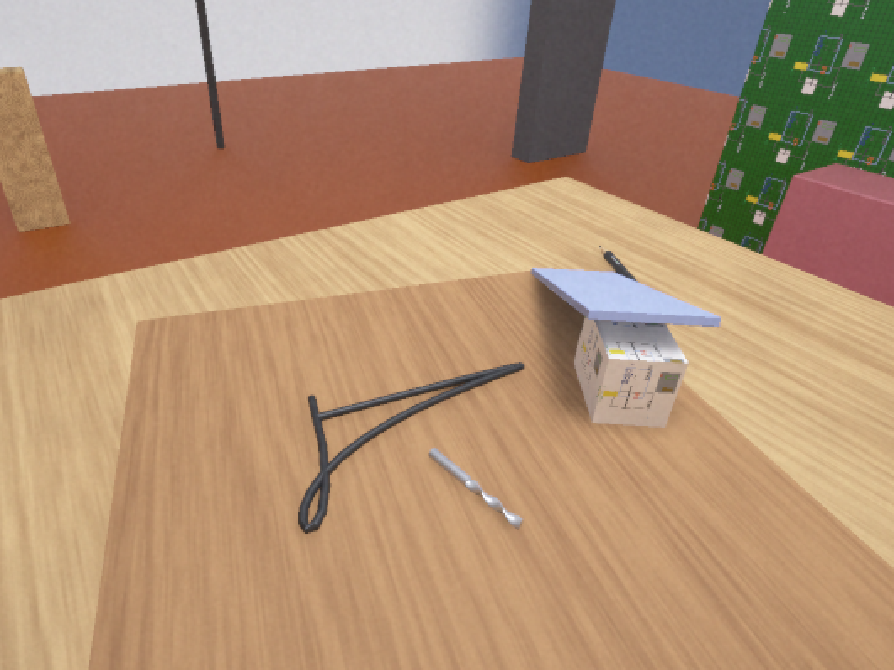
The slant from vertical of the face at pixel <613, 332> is 90 degrees.
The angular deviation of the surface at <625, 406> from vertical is 0 degrees.
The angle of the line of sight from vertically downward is 56 degrees.
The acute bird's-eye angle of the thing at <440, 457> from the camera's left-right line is 45 degrees.
